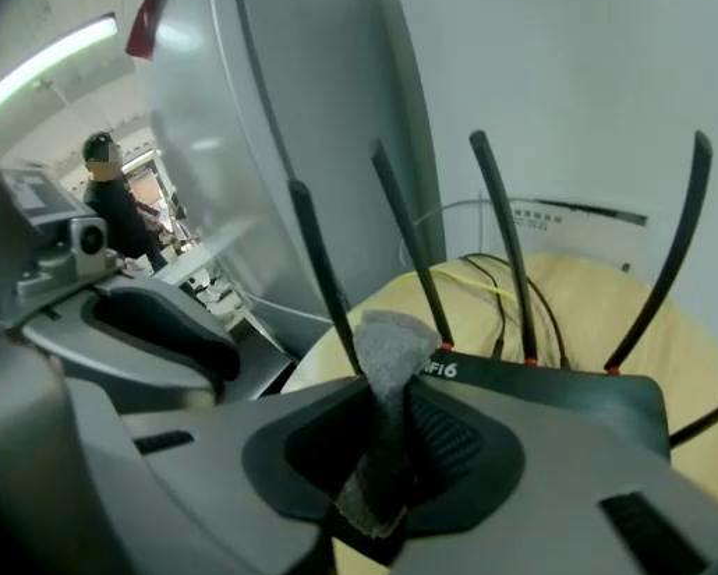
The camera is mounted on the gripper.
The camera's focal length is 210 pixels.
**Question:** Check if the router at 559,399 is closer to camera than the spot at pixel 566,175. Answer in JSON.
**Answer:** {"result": true}

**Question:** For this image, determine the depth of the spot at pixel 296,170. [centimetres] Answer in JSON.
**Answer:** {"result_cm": 27.2}

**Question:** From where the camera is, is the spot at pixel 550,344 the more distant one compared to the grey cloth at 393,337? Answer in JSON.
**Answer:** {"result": true}

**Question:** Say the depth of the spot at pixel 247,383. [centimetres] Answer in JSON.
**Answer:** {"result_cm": 57.9}

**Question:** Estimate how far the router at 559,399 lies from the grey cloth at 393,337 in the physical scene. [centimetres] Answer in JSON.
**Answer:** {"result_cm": 15.0}

